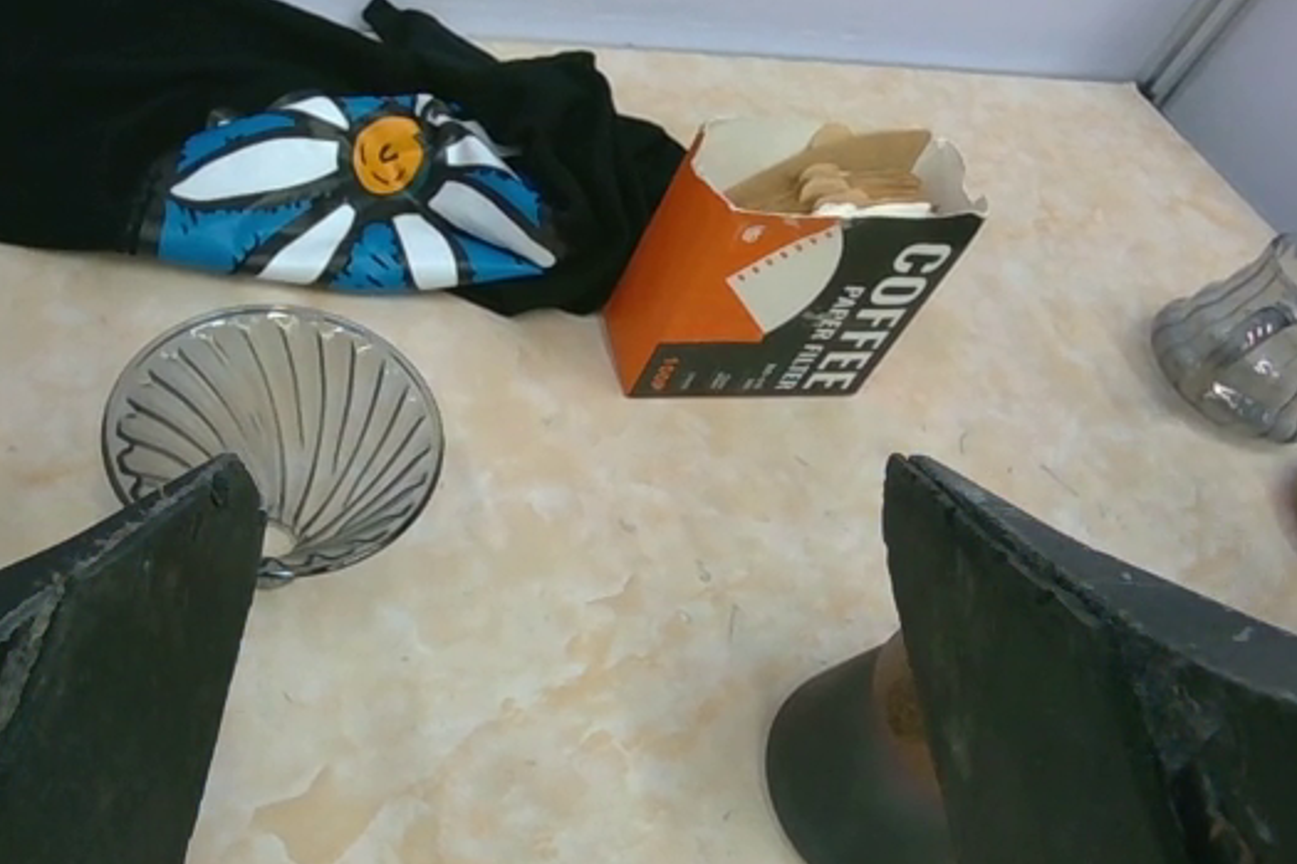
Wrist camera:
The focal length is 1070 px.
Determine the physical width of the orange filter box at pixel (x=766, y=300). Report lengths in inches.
6
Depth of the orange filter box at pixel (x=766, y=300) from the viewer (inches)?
19
